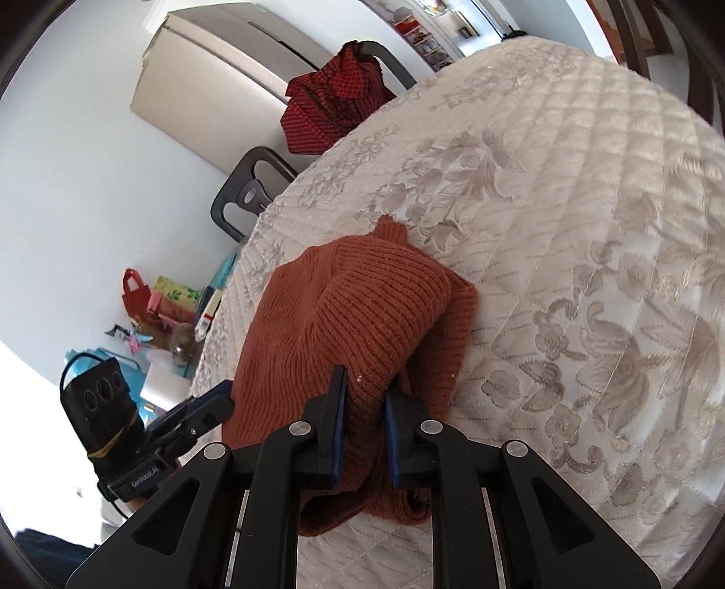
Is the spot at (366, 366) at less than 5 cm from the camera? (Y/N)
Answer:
N
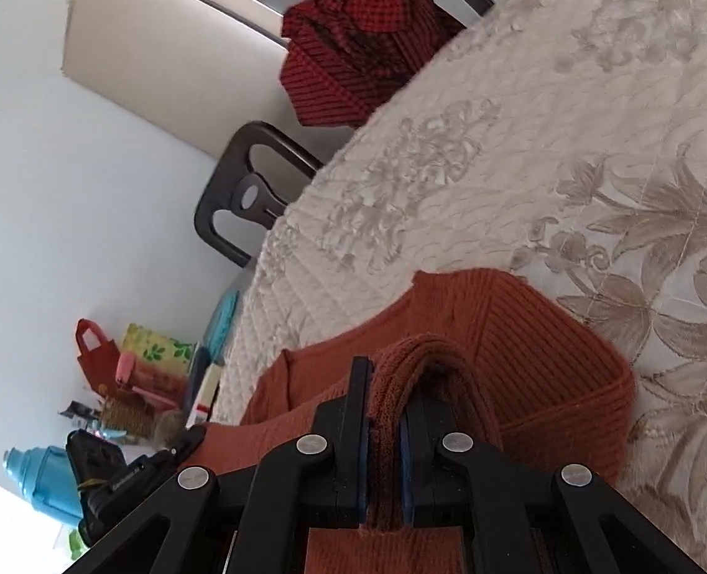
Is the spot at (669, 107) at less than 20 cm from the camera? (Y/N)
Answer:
Y
